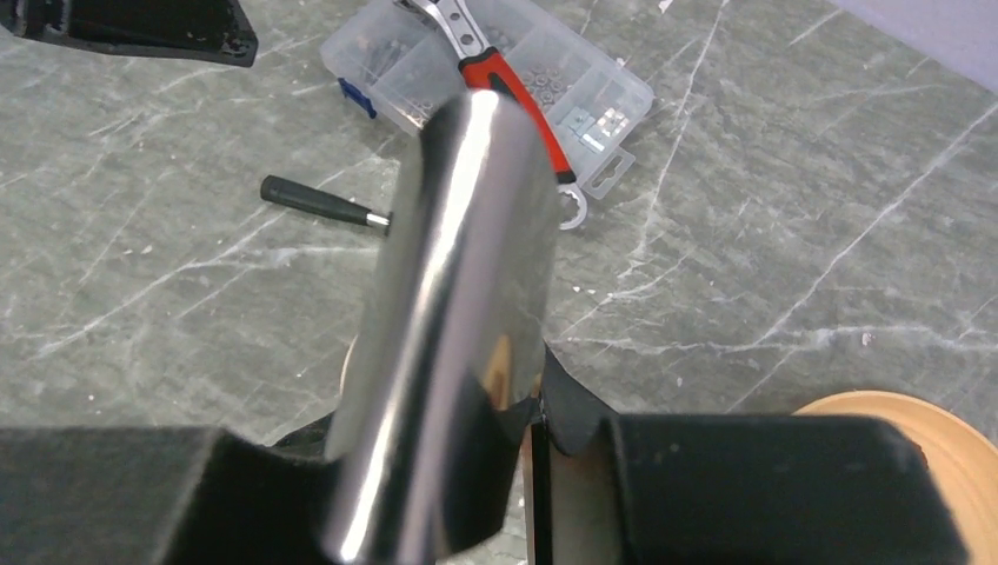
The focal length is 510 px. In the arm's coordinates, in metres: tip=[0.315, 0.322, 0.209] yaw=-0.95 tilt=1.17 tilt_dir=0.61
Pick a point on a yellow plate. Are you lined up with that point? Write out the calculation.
Yellow plate: pixel (962, 453)
Where the gripper would land if lowered straight down: (495, 396)
Gap right in the image ≈ 0.298 m
Gap up in the image ≈ -0.037 m
Image right, in the arm's axes = (cos(yaw), sin(yaw)) = (cos(-0.95), sin(-0.95)) = (0.582, -0.813)
Image up, in the arm's axes = (-sin(yaw), cos(yaw)) = (0.813, 0.582)
Move = gap right × image right + gap up × image up = 0.298 × (0.582, -0.813) + (-0.037) × (0.813, 0.582) = (0.143, -0.264) m
Goal = tip + move = (0.315, 0.322) + (0.143, -0.264) = (0.458, 0.058) m
Length of the move = √(0.143² + (-0.264)²) = 0.300 m
Lined up (within 0.02 m)? 0.300 ≥ 0.02, so no
